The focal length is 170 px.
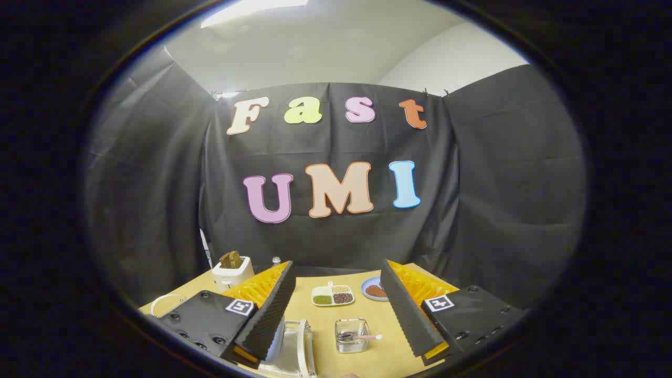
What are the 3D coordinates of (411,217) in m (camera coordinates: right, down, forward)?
(0.418, 0.140, 0.914)

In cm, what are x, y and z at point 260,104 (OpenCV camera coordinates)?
(-51.9, -69.4, 90.5)

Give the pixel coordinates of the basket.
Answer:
(352, 335)

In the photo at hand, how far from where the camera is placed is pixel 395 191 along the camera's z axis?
925mm

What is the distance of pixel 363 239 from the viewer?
2.930 ft

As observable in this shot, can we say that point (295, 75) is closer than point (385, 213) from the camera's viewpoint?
No

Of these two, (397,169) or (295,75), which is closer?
(397,169)

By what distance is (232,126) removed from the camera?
876 millimetres

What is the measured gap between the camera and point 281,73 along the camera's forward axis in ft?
5.34

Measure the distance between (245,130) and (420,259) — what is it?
1.42 metres

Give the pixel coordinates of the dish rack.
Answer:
[294,344]

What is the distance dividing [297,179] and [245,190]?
31.3cm

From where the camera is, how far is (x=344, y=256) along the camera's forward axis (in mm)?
881

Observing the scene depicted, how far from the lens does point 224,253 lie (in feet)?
2.69

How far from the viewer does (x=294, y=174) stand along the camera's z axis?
2.944 feet

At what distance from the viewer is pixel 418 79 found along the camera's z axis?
1247mm

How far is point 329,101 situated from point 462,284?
1617 millimetres

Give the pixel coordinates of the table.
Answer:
(378, 357)

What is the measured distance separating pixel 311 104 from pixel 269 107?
0.28 metres
